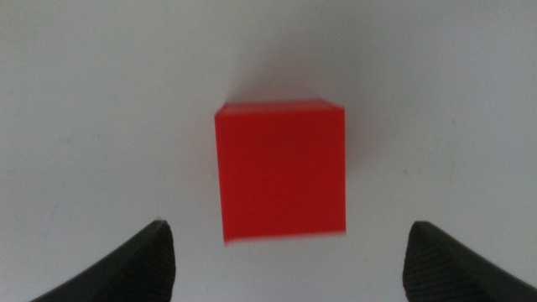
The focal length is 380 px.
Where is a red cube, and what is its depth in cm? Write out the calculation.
Location: (280, 137)
Edge pixels: (219, 173), (344, 164)
Apparent size = √((344 − 219)² + (173 − 164)²) = 125 px
Physical size ≈ 4.8 cm
Depth = focal length × physical size / apparent size = 380 × 4.8 / 125 = 14.6 cm
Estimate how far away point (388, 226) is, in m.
0.21
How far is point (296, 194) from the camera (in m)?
0.15
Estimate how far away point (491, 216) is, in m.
0.21
